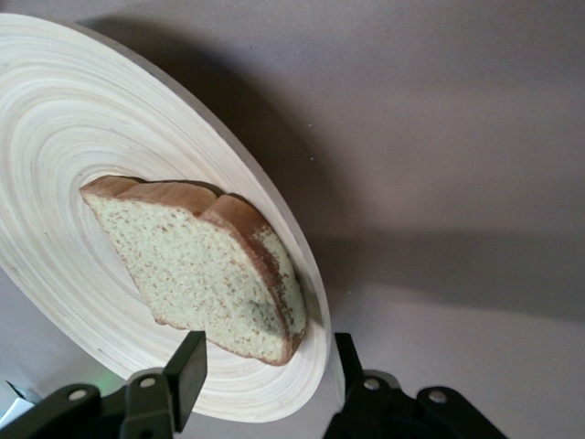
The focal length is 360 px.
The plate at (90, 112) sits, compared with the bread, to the left in the photo.
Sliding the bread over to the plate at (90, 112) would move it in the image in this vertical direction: up.
